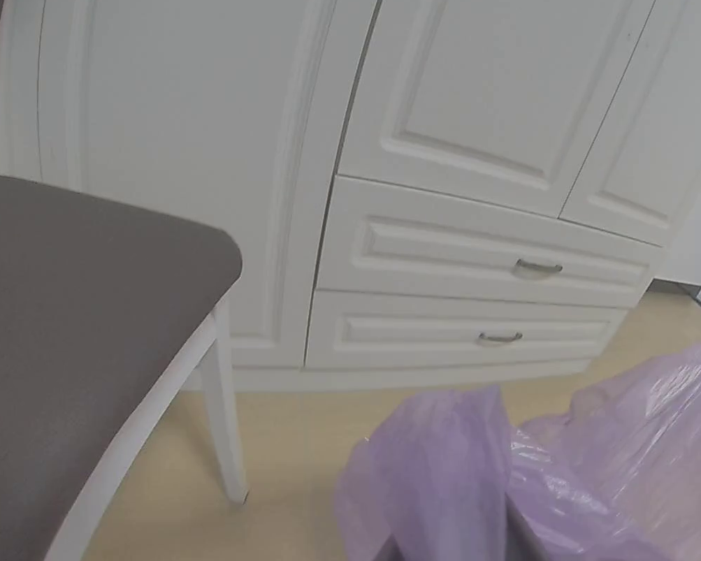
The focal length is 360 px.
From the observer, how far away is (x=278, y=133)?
0.45 m

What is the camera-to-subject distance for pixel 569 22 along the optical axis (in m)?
0.38

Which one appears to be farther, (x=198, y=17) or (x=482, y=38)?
(x=482, y=38)

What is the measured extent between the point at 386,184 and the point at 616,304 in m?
0.67

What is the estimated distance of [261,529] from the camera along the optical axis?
1.615 ft

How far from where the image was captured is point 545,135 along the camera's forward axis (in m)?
0.48

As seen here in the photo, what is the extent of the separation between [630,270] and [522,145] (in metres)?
0.46

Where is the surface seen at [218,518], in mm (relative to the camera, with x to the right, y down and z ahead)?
(-222, 352, 499)

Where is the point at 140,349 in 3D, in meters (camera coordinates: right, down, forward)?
(-0.121, 0.037, 0.200)

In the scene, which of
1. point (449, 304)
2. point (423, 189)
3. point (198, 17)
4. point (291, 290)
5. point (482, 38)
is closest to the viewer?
point (198, 17)

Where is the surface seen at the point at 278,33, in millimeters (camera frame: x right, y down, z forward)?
(-98, -282, 383)

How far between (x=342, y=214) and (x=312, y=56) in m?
0.21

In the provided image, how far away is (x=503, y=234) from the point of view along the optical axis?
1.872 feet

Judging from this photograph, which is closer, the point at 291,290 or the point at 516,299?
the point at 291,290

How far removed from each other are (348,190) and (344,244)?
0.277 ft

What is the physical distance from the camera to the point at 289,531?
497mm

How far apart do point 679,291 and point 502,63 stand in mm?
2290

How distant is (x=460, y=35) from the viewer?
397 mm

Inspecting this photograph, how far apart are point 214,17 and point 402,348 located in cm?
60.4

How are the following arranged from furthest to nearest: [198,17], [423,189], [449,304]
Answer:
[449,304], [423,189], [198,17]

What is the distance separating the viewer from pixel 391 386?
0.77 metres

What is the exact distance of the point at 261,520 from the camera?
0.51 meters

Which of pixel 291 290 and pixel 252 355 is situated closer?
pixel 291 290
